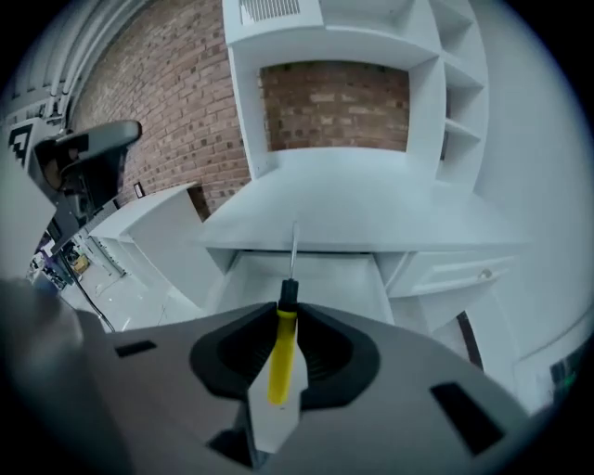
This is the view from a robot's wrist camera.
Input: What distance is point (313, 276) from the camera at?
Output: 330 mm
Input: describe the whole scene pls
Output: A gripper holds a yellow-handled screwdriver over an open drawer in a white desk with a shelf hutch. Behind the desk is a brick wall, with a plain pale wall on the right. On the left there's a white cabinet and a dark device, with a cluttered room further back.
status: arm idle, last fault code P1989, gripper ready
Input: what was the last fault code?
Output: P1989
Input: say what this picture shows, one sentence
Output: A wrist-camera view of a gripper holding a yellow and black screwdriver in front of a white desk with an open drawer.
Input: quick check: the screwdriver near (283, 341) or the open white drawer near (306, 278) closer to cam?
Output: the screwdriver
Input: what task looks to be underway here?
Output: The gripper seems to be putting a screwdriver into a desk drawer or taking it out.
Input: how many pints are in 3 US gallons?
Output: There are 24 US pints in 3 US gallons.
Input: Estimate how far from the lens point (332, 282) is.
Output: 320 mm
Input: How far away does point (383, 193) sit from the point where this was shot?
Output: 304 mm
